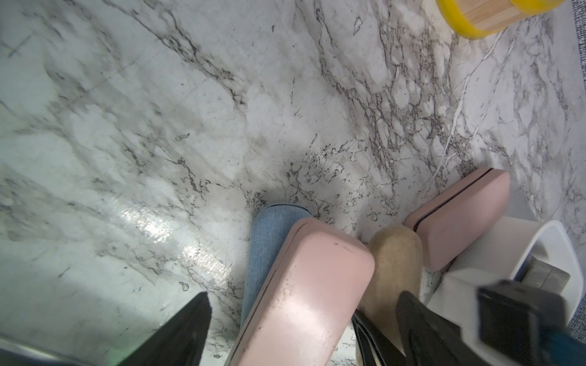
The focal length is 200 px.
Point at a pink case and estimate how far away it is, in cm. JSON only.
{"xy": [318, 278], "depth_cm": 13.6}
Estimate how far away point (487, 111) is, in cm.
28.2
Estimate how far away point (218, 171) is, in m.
0.173
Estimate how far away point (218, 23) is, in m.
0.155
